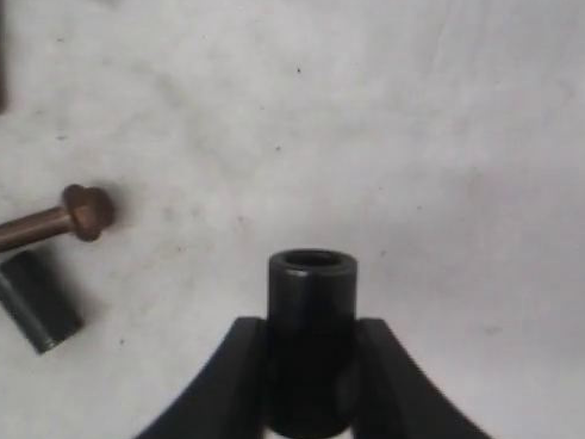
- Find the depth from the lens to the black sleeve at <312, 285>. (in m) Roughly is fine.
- It's about 0.10 metres away.
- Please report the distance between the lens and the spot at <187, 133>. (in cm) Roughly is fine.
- Around 21 centimetres.
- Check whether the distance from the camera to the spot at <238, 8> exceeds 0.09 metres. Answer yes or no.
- yes
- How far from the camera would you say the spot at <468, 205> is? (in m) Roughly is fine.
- The depth is 0.21 metres.
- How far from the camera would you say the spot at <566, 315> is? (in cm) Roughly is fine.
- The spot at <566, 315> sits about 21 centimetres away.
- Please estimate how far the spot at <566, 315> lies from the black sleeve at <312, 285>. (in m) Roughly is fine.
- Straight line: 0.15 metres.
